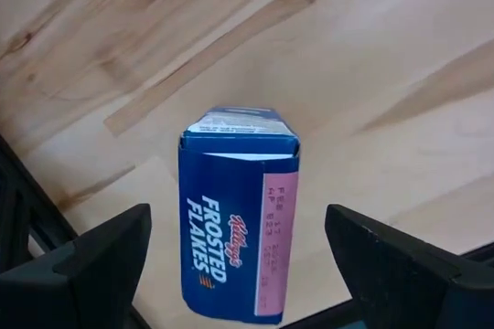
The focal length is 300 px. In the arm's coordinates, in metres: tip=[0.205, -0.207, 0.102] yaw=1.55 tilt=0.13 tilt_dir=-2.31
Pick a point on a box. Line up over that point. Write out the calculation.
Box: pixel (238, 146)
Spot straight below the gripper: (242, 218)
Error right in the image ≈ -0.002 m
Error up in the image ≈ 0.028 m
Image right, in the arm's axes = (cos(yaw), sin(yaw)) = (cos(1.55), sin(1.55)) = (0.021, 1.000)
Image up, in the arm's axes = (-sin(yaw), cos(yaw)) = (-1.000, 0.021)
Move = error right * image right + error up * image up = -0.002 * (0.021, 1.000) + 0.028 * (-1.000, 0.021) = (-0.028, -0.001) m
Goal = tip + move = (0.205, -0.207) + (-0.028, -0.001) = (0.177, -0.208) m
Length of the move = sqrt((-0.028)^2 + (-0.001)^2) = 0.028 m
Lined up before the move (within 0.02 m)? 0.028 >= 0.02, so no
